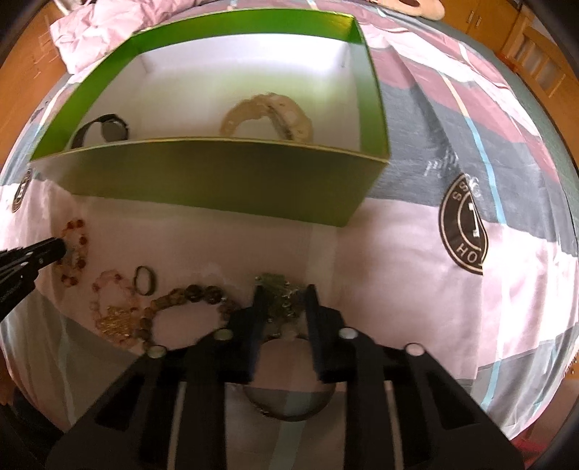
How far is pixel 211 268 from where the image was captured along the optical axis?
0.434 feet

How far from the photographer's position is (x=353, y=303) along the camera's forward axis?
0.416 feet

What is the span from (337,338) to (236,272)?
0.248 feet

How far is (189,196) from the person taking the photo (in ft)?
0.420

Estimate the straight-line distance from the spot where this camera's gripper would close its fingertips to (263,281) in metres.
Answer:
0.017

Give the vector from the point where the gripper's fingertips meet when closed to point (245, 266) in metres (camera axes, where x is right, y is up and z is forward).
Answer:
(-0.026, 0.018, 0.004)

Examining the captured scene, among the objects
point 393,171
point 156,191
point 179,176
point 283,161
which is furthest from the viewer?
point 393,171

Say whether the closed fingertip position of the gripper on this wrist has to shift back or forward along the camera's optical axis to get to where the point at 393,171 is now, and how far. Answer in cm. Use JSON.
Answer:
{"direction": "forward", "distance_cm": 2.5}

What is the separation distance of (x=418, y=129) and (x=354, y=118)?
0.293 ft

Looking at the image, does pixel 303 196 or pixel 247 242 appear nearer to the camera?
pixel 303 196

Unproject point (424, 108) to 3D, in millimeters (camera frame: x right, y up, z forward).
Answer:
(144, 132, 169)

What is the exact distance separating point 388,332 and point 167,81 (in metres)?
0.335

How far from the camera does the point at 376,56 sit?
0.214 meters

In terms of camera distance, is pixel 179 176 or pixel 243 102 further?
pixel 243 102

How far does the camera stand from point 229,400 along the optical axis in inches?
4.24

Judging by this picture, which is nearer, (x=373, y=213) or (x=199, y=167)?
(x=199, y=167)

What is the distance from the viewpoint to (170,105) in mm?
179

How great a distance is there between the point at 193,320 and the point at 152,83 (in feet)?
0.930

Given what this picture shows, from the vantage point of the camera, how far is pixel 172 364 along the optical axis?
0.061m

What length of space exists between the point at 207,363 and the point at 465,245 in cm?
17.2

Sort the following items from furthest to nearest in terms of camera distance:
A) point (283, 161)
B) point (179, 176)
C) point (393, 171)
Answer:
1. point (393, 171)
2. point (179, 176)
3. point (283, 161)

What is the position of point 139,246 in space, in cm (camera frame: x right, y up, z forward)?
(-10.5, -0.7, 13.6)

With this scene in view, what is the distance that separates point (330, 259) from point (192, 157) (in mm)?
96

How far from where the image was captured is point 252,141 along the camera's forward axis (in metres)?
0.074

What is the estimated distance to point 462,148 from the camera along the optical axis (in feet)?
0.549

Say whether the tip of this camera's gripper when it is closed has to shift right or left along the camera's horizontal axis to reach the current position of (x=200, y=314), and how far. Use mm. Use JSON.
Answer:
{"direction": "left", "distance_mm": 53}

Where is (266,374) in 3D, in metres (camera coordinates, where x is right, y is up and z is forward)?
(-0.011, -0.082, 0.114)
